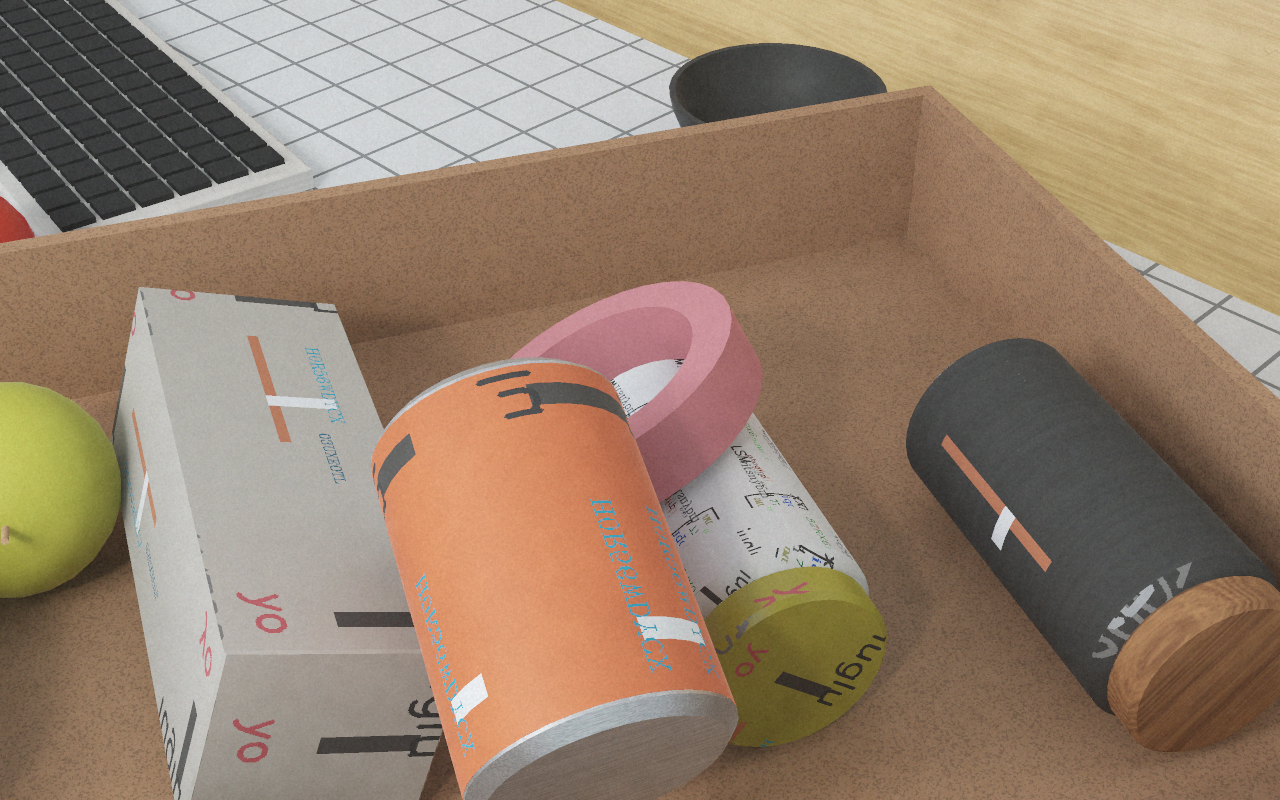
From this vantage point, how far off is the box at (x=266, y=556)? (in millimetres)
489 mm

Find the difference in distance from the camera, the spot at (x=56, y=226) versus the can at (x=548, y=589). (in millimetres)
352 mm

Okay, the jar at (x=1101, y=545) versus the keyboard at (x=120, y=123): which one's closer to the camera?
the jar

